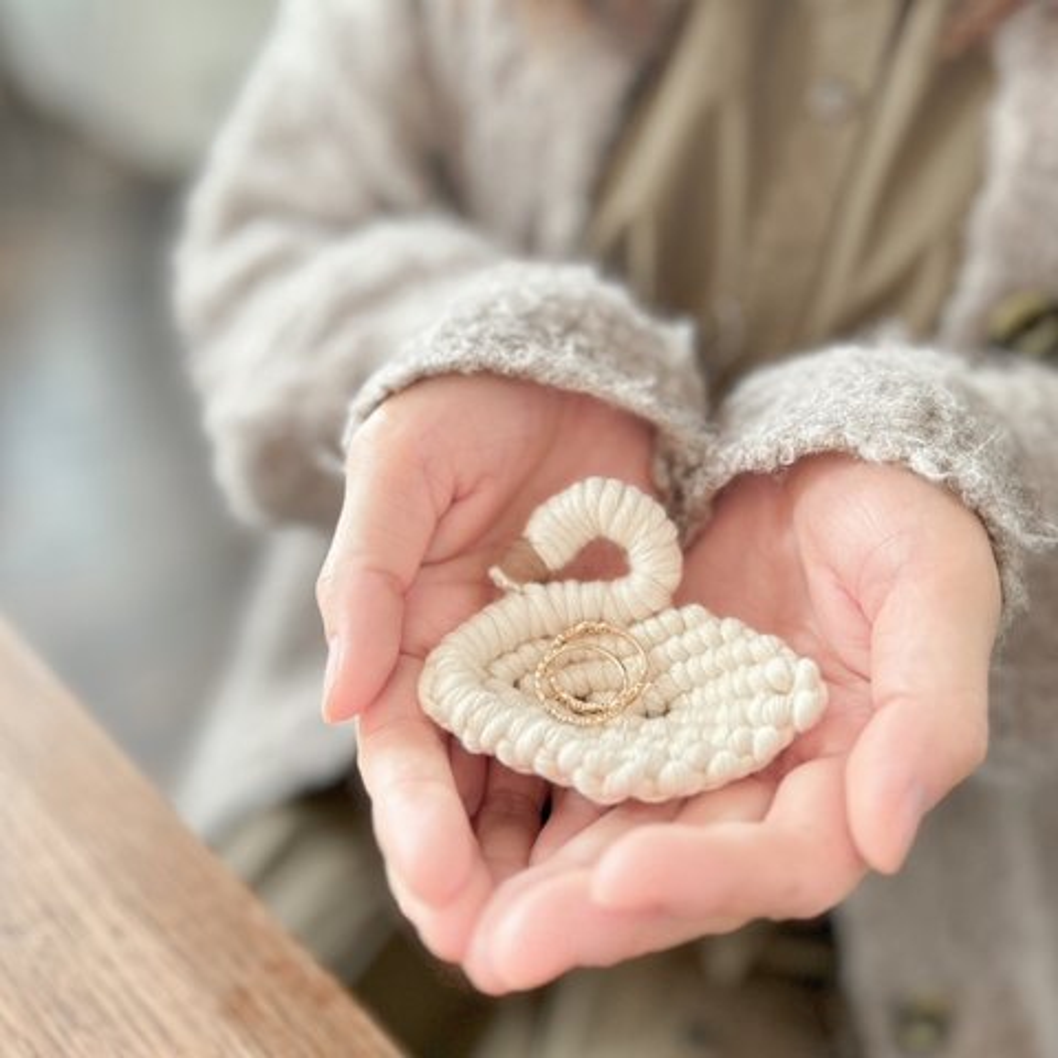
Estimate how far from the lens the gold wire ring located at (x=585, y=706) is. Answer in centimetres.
45.6 cm.
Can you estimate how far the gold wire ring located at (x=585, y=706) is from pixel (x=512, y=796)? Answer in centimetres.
3.0 cm.
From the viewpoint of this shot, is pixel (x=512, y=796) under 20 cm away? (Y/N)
N.
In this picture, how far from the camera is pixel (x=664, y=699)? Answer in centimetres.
45.9 cm.
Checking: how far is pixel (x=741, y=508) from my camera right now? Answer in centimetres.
48.9 cm.
